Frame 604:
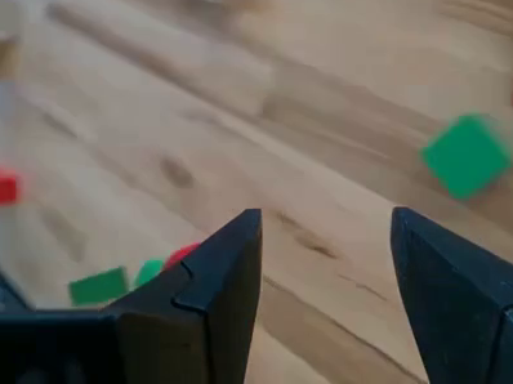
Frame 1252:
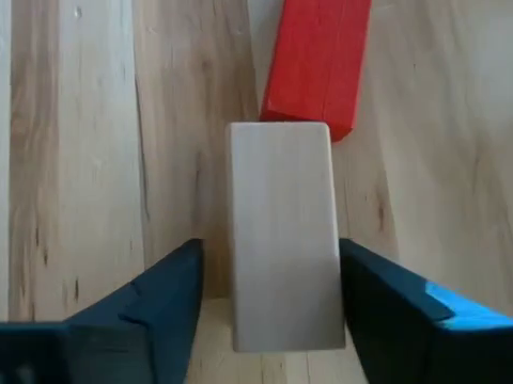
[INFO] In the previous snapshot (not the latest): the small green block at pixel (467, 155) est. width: 33 millimetres
